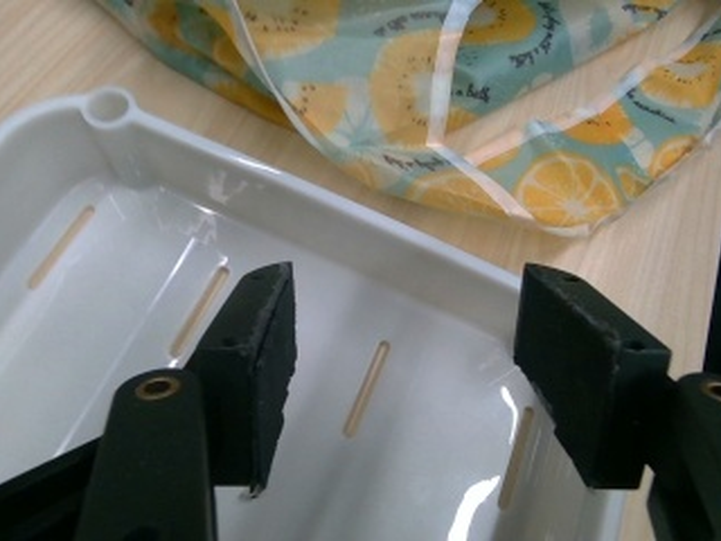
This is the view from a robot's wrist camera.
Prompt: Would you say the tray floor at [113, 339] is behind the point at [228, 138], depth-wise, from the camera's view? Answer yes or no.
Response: No

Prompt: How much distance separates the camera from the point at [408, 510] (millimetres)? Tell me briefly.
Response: In camera coordinates, the point at [408, 510] has a depth of 157 millimetres.

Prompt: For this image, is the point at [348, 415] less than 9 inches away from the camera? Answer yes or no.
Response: Yes

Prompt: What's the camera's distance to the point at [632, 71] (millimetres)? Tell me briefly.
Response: In camera coordinates, the point at [632, 71] has a depth of 236 millimetres.

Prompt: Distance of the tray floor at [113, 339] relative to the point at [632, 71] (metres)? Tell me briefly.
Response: The point at [632, 71] and the tray floor at [113, 339] are 0.257 metres apart.

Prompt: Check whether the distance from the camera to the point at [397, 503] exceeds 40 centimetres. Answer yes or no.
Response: No

